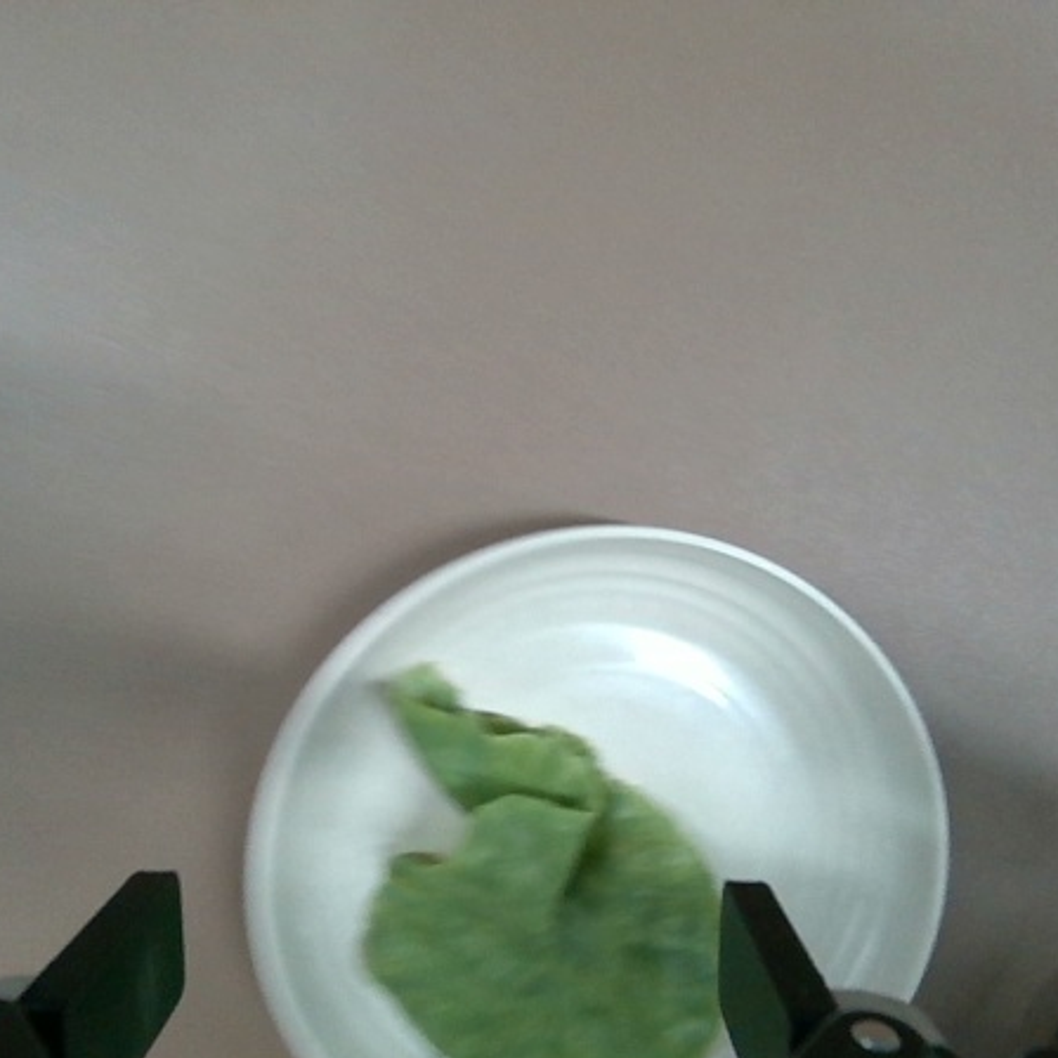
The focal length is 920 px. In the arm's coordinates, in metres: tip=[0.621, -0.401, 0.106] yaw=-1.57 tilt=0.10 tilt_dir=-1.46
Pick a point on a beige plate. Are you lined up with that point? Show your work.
Beige plate: at (811, 686)
Spot straight below the gripper: (441, 773)
Error right in the image ≈ 0.107 m
Error up in the image ≈ 0.021 m
Image right, in the arm's axes = (cos(yaw), sin(yaw)) = (cos(-1.57), sin(-1.57)) = (0.001, -1.000)
Image up, in the arm's axes = (-sin(yaw), cos(yaw)) = (1.000, 0.001)
Move = error right * image right + error up * image up = 0.107 * (0.001, -1.000) + 0.021 * (1.000, 0.001) = (0.021, -0.107) m
Target = tip + move = (0.621, -0.401) + (0.021, -0.107) = (0.642, -0.508) m
Distance to move = sqrt(0.021^2 + (-0.107)^2) = 0.109 m
Lined up (within 0.02 m)? 0.109 >= 0.02, so no
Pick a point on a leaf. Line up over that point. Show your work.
Leaf: at (553, 945)
Spot straight below the gripper: (441, 773)
Error right in the image ≈ 0.031 m
Error up in the image ≈ -0.052 m
Image right, in the arm's axes = (cos(yaw), sin(yaw)) = (cos(-1.57), sin(-1.57)) = (0.001, -1.000)
Image up, in the arm's axes = (-sin(yaw), cos(yaw)) = (1.000, 0.001)
Move = error right * image right + error up * image up = 0.031 * (0.001, -1.000) + (-0.052) * (1.000, 0.001) = (-0.052, -0.031) m
Target = tip + move = (0.621, -0.401) + (-0.052, -0.031) = (0.569, -0.432) m
Distance to move = sqrt((-0.052)^2 + (-0.031)^2) = 0.061 m
Lined up before the move (within 0.02 m)? 0.061 >= 0.02, so no
